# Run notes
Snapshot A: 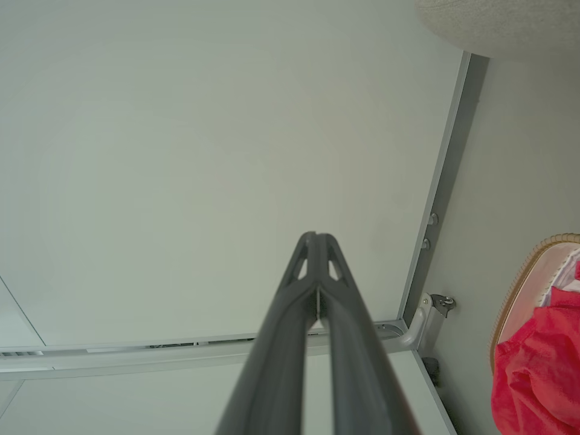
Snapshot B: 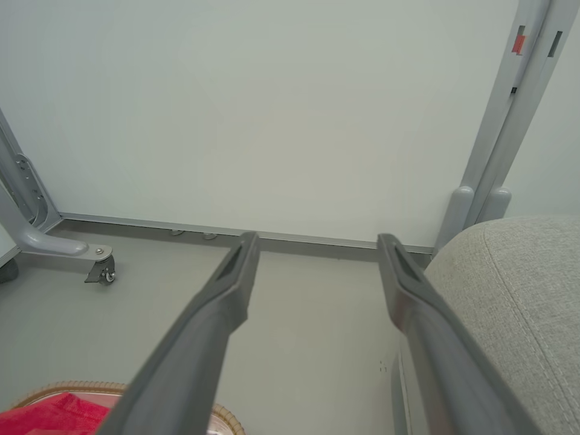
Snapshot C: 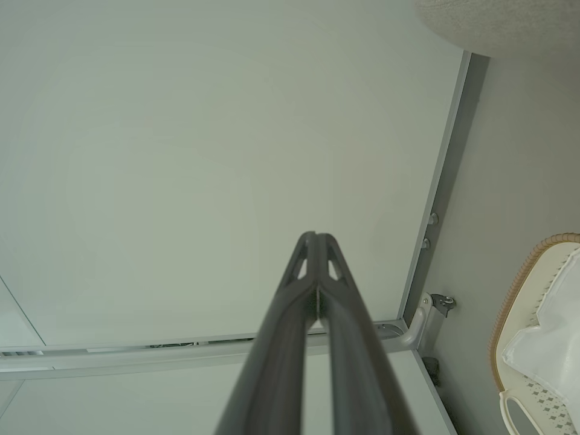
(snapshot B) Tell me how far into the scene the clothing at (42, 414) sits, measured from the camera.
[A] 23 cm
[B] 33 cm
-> B
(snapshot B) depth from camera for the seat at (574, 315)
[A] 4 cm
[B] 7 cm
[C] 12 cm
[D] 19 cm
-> D
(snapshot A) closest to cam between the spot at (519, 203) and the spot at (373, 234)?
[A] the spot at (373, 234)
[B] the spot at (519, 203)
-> B
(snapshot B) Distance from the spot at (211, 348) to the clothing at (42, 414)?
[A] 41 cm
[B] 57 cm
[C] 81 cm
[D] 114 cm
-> A
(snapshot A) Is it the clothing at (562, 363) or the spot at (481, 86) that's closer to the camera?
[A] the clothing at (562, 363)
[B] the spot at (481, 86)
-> A
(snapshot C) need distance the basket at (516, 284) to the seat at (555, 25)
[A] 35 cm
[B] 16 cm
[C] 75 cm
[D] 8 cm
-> A
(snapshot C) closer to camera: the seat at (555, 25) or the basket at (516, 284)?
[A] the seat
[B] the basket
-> A
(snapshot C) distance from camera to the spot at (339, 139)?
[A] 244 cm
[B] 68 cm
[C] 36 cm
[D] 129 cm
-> B
